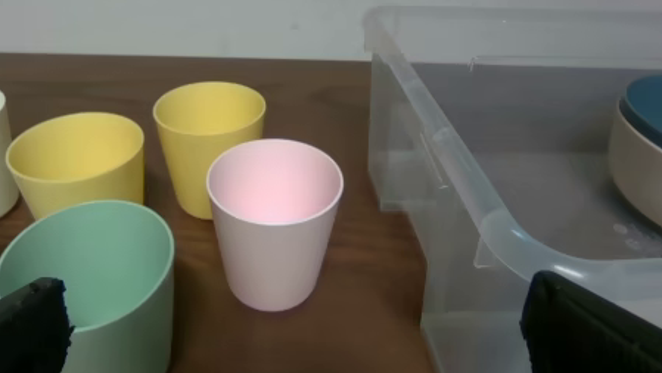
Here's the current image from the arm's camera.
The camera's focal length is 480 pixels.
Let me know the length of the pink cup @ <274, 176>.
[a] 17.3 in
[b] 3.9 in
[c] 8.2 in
b
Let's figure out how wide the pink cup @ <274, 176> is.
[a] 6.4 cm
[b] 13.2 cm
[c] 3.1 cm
a
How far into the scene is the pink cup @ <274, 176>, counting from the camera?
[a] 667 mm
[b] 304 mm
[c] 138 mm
b
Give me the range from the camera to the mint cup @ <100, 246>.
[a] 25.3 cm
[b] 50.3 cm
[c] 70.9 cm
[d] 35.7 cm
a
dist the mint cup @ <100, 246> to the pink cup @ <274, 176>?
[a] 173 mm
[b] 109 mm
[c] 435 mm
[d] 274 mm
b
